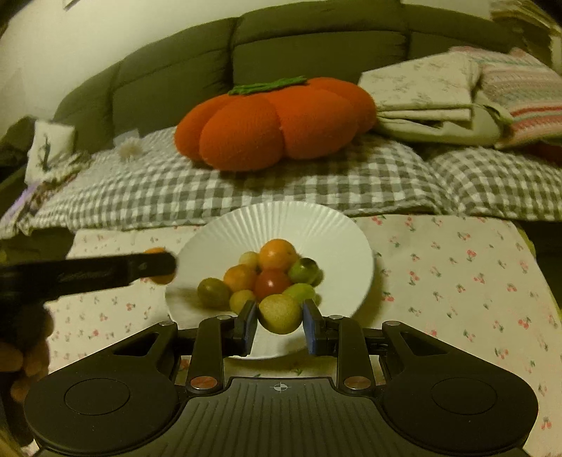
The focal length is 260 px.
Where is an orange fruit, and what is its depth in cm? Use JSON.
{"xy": [278, 254], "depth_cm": 26.4}
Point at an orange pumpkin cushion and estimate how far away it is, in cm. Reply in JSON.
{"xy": [311, 119], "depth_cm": 32.2}
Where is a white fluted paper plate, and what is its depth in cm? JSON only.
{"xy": [320, 233], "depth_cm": 29.3}
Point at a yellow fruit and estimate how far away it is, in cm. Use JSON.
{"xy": [235, 302], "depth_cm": 23.4}
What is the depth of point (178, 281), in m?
0.260
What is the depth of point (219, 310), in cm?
24.4
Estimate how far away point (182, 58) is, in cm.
73.9
